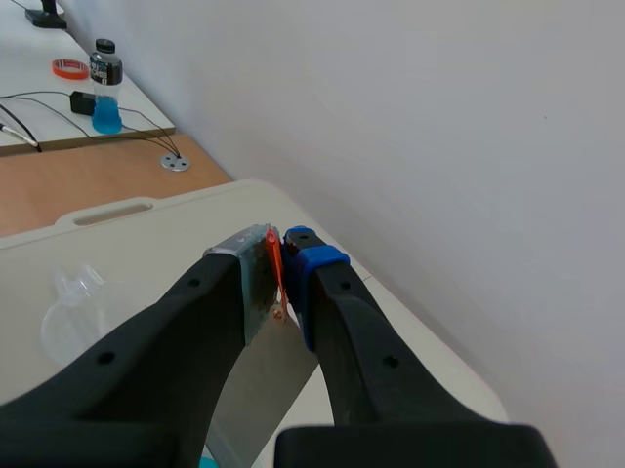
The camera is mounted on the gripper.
If you covered the left half of this photo with your hand, would most of the blue liquid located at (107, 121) still be visible?
A. yes B. no
B.

What sign is the blue liquid's horizontal offset from centre if rightward counts as positive, negative or positive?
A. negative B. positive
A.

